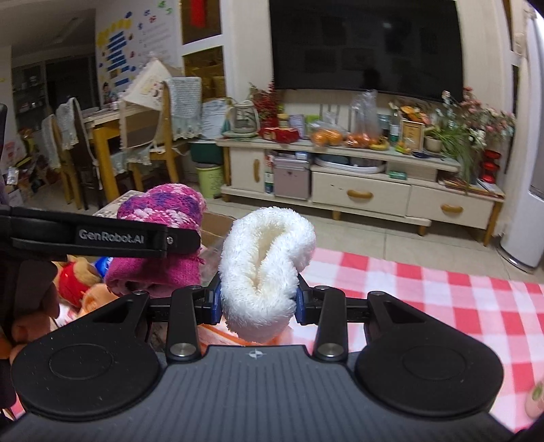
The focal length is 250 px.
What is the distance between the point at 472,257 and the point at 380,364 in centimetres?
150.8

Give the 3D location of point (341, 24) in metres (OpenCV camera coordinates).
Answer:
(0.411, -1.110, 1.005)

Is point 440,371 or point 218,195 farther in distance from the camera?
point 218,195

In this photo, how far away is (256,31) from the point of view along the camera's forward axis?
1.244m

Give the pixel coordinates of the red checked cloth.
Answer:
[425,299]

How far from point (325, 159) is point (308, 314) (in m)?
1.344

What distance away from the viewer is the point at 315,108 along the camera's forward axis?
4.718 feet

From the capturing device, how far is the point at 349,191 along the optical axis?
125.9 cm

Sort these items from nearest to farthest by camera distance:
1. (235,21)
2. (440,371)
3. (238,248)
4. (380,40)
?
(440,371), (238,248), (380,40), (235,21)

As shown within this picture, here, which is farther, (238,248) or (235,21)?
(235,21)

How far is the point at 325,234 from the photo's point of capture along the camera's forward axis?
1.363 meters

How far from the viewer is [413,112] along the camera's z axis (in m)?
1.146

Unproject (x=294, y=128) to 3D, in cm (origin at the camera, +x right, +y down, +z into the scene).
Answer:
(16.6, -57.7, 138.6)

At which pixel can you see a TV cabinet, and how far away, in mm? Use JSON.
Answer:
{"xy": [357, 184], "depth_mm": 1248}

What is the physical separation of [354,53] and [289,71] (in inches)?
15.65

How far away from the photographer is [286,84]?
1.309m

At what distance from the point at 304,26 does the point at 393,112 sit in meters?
0.715

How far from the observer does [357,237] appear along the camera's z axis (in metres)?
1.315

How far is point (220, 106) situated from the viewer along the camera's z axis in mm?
1507
